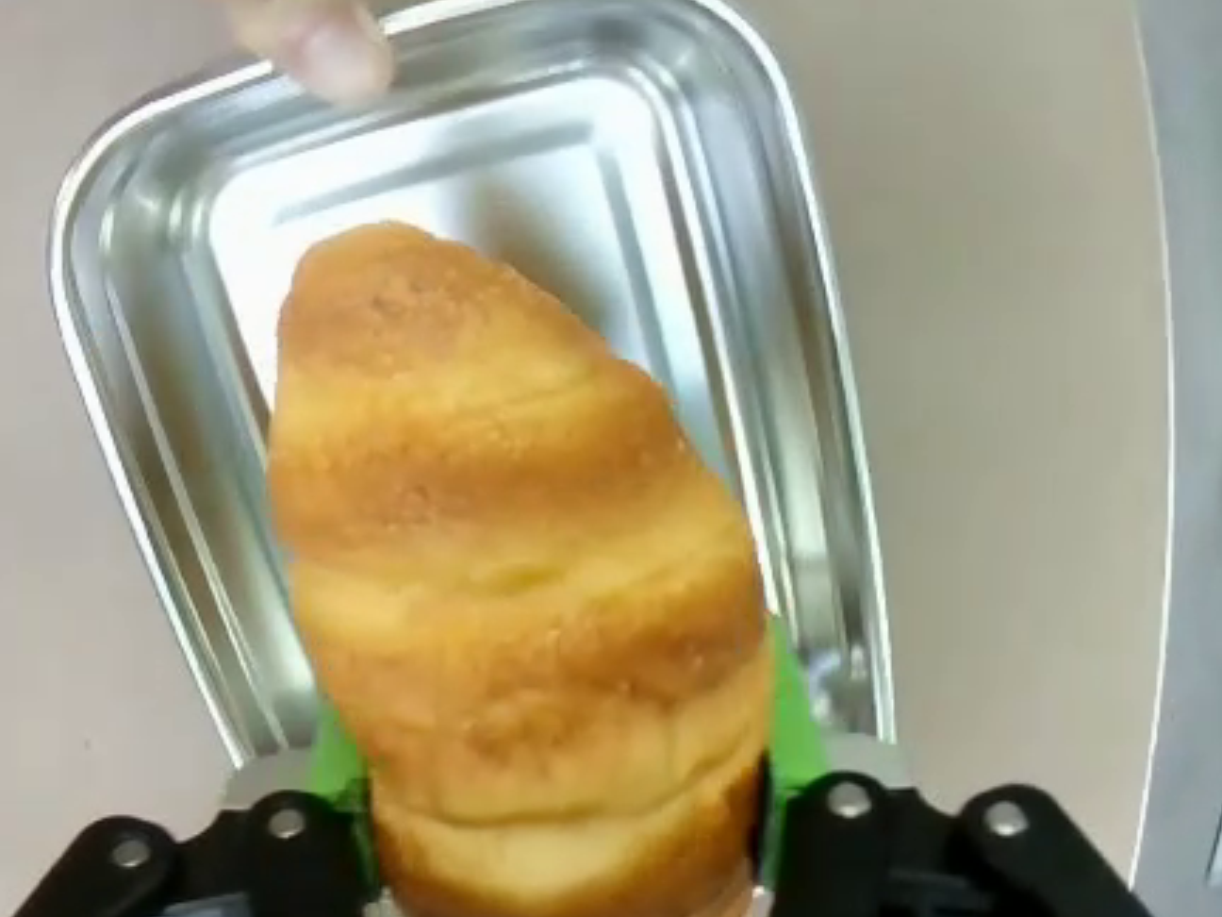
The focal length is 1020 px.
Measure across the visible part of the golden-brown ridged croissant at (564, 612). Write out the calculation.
Physical size ~ 5.2 cm
Endpoints: (312, 668), (760, 570)
Size in pixels = sqrt((760 - 312)**2 + (668 - 570)**2) = 459 px
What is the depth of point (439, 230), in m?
0.21
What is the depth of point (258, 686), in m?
0.20
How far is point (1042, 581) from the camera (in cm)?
24.6
